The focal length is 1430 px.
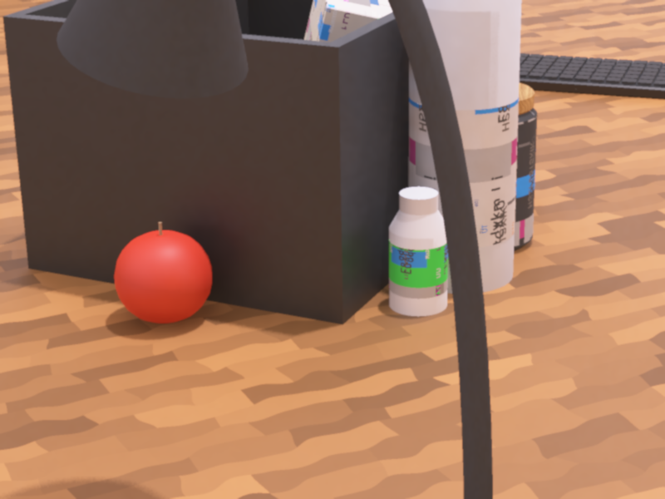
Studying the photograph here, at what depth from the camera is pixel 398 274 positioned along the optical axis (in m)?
1.119

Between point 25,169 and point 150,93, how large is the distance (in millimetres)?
473

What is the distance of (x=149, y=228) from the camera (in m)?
1.162

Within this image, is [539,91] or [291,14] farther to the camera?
[539,91]

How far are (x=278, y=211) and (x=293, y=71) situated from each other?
113mm

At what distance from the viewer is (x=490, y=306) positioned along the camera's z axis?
1.140 metres

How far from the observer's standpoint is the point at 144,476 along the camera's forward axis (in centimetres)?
90.0

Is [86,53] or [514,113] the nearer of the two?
[86,53]

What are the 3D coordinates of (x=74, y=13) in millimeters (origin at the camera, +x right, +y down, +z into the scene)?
(-140, -128, 774)

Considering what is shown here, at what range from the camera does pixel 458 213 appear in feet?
2.252

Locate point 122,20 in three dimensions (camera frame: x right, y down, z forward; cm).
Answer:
(-11.0, -12.0, 74.8)

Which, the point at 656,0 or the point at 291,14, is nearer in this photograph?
the point at 291,14

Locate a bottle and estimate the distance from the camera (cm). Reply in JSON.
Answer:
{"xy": [418, 255], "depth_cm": 110.6}

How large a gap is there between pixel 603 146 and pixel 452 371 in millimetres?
577

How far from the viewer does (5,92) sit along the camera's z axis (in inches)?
70.46

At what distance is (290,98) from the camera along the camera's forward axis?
1.064 metres

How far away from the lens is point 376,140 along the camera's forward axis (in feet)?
3.681
